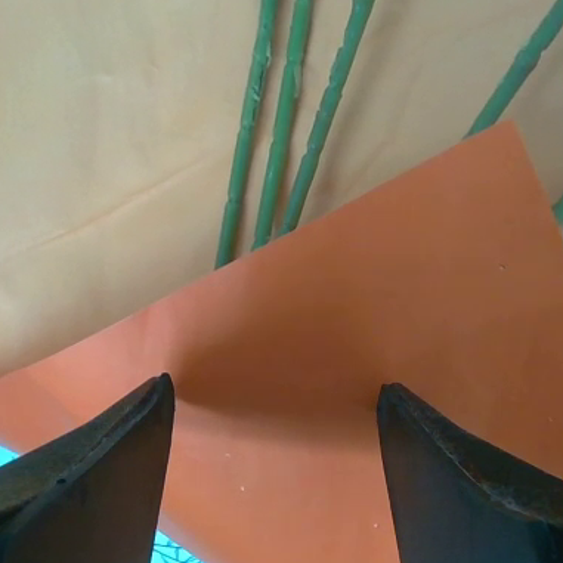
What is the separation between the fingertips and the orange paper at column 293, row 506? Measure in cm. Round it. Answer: The gap is 5 centimeters.
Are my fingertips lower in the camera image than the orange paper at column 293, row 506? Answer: No.
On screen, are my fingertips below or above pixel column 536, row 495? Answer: The fingertips appear above pixel column 536, row 495 in the photo.
